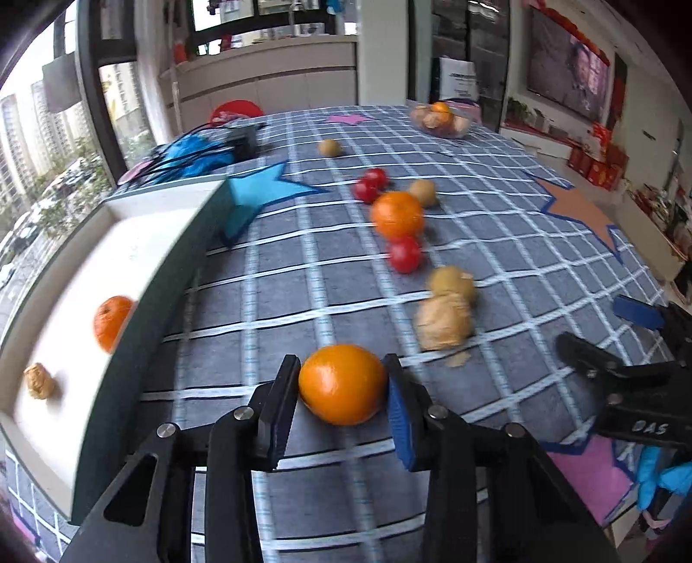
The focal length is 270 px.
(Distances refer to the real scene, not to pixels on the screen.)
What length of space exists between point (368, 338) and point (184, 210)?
229 millimetres

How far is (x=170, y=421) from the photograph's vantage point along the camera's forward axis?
4.23 inches

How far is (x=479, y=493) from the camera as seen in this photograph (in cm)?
8.1

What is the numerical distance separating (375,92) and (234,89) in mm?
792

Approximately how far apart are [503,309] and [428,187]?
12.0 centimetres

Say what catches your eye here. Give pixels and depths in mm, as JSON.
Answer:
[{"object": "round orange tangerine", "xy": [343, 383], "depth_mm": 96}]

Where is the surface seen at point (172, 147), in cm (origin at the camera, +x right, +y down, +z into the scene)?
(-28.4, -25.1, 33.5)

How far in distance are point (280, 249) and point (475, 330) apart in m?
0.141

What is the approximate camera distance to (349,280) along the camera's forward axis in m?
0.165

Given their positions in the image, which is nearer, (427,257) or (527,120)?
(427,257)

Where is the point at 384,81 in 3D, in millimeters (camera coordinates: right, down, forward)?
(249, -1195, 1116)

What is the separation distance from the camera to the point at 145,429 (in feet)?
0.335

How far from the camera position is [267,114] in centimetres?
122.4

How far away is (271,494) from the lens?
0.289ft

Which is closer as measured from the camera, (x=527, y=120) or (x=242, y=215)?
(x=242, y=215)

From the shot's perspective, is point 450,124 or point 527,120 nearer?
point 450,124

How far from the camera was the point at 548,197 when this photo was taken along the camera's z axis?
0.813 feet

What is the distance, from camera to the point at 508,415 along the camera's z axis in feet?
0.339
